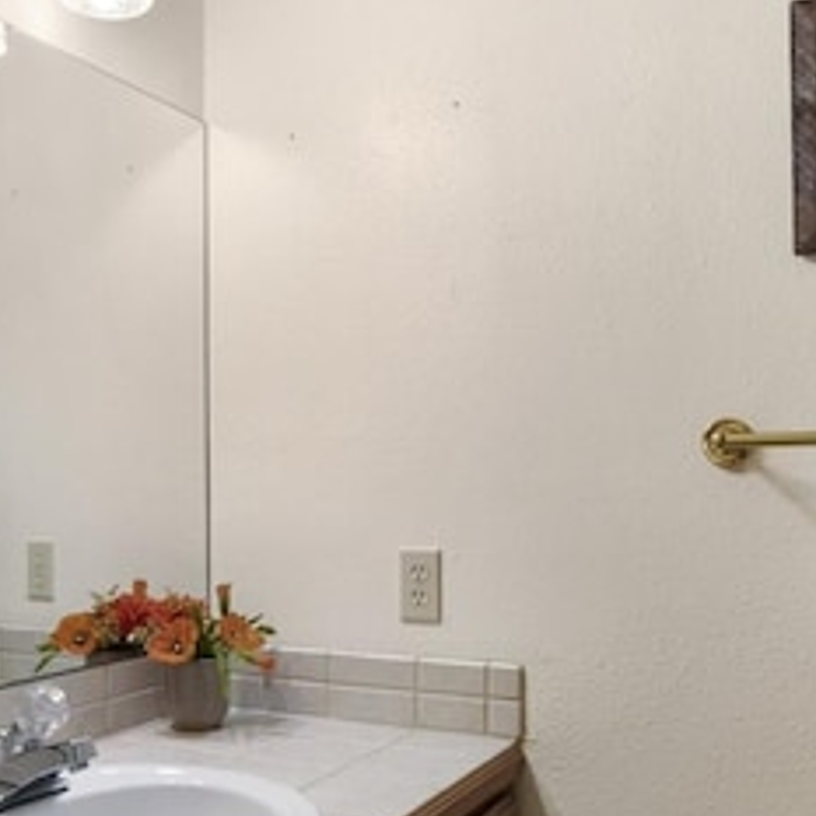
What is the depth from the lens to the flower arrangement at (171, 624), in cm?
164.9
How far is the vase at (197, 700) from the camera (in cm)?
165.4
